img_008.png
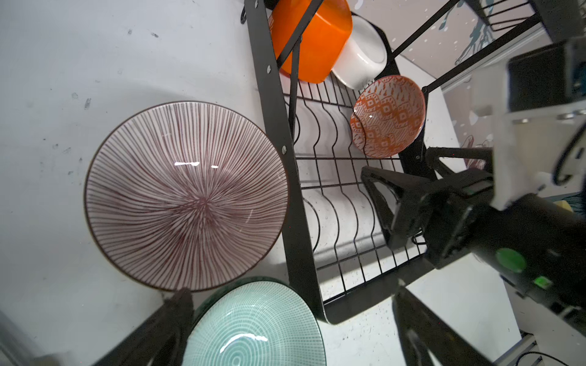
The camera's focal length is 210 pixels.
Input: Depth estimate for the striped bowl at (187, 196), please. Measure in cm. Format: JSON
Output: {"estimate_cm": 16.5}
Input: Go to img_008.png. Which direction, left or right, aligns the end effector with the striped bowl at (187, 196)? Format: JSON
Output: {"estimate": "left"}
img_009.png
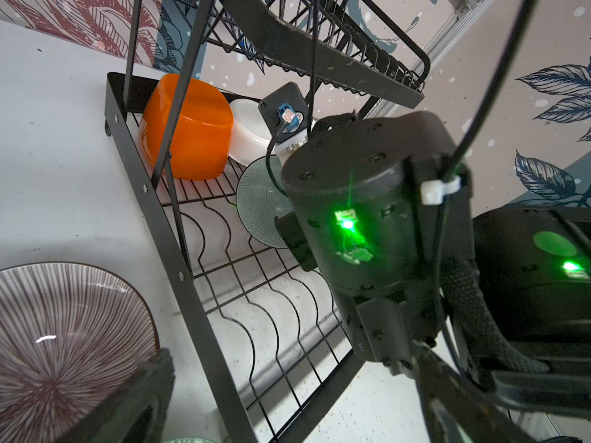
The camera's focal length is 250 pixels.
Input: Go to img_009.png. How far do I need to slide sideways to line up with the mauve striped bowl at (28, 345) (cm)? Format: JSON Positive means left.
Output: {"left_cm": 16.5}
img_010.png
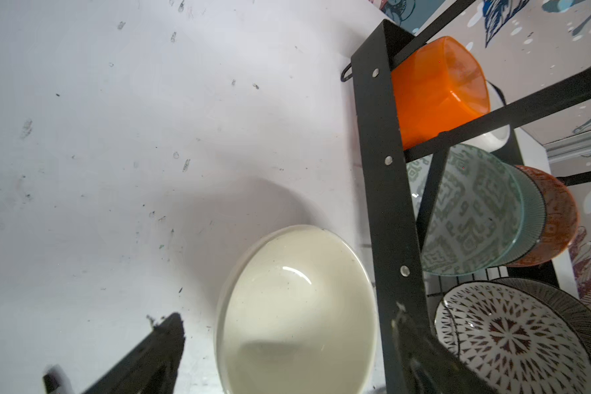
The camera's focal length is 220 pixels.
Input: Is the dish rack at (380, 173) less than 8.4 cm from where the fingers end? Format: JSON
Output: {"estimate": false}
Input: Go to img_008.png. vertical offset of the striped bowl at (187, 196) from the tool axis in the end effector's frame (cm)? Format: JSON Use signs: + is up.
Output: {"up_cm": 0.2}
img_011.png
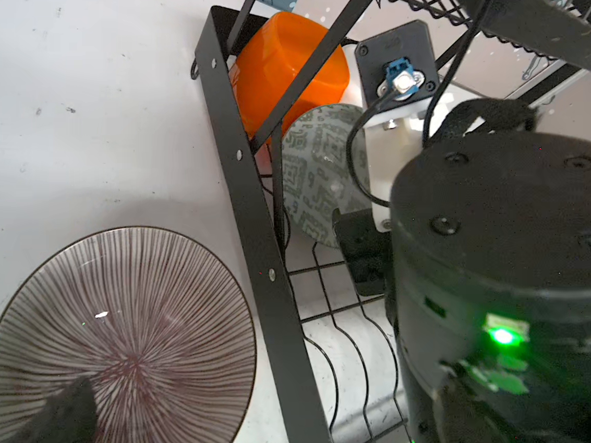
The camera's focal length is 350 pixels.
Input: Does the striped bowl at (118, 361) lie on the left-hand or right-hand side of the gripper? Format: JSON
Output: {"estimate": "left"}
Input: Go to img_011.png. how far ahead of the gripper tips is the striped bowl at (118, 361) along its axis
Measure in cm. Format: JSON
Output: {"estimate_cm": 7.4}
